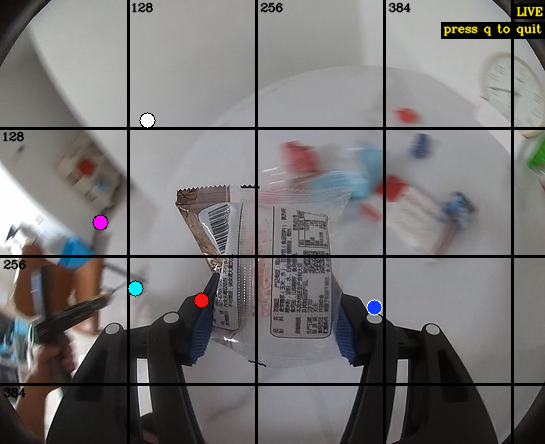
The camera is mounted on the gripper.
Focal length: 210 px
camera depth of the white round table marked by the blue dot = 225 mm
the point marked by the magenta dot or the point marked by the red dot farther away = the point marked by the magenta dot
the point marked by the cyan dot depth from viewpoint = 1225 mm
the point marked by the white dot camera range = 903 mm
